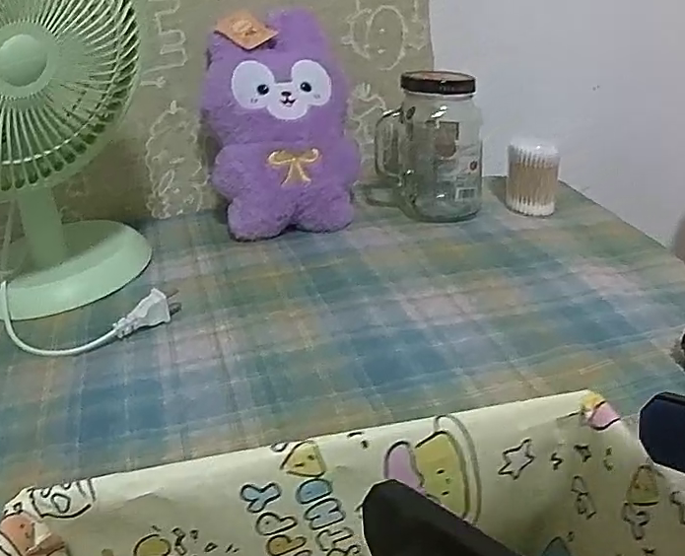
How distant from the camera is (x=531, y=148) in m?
0.60

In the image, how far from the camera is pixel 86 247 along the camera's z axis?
514 mm

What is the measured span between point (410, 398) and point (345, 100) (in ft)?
1.10

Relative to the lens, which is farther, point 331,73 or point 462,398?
point 331,73

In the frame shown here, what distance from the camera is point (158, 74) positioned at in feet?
1.87

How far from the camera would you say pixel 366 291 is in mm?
465

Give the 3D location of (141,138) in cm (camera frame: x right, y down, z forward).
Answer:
(-19.7, -15.0, 59.1)

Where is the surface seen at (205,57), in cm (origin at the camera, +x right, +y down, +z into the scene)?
(-12.6, -22.8, 57.8)

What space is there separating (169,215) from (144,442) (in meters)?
0.36

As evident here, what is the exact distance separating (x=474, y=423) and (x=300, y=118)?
0.41 meters

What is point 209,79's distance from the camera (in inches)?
21.46

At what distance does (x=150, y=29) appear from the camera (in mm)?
550

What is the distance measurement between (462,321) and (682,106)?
2.048ft

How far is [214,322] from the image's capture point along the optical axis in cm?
42.7

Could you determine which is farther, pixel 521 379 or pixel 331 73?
pixel 331 73

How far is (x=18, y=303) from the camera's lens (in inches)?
17.80

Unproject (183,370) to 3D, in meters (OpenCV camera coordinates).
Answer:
(-0.101, 0.058, 0.376)

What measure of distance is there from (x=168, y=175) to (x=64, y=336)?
249 mm

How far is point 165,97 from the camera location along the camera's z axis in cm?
58.2

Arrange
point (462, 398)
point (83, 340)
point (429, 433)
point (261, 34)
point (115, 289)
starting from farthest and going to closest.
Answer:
point (261, 34) > point (115, 289) > point (83, 340) > point (462, 398) > point (429, 433)

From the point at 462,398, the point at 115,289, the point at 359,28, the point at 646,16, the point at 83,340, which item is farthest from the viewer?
the point at 646,16

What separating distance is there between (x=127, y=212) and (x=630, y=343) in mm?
495

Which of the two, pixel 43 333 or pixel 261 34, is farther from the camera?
pixel 261 34
